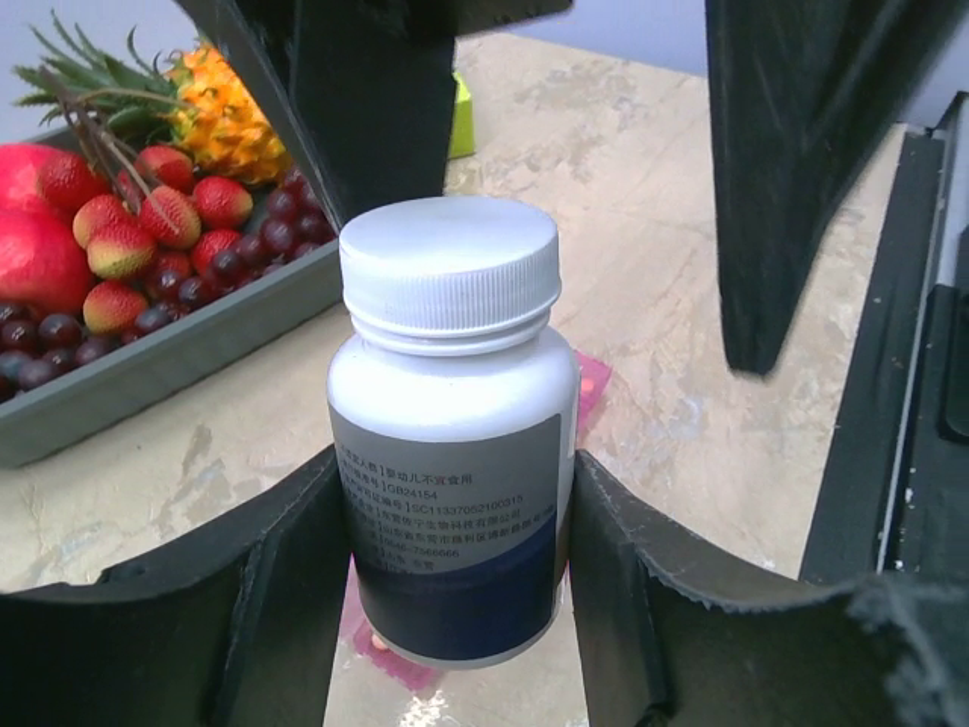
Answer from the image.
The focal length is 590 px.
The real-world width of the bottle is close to 46 mm.
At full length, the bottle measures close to 98 mm.
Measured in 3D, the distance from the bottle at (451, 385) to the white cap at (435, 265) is 20 mm.
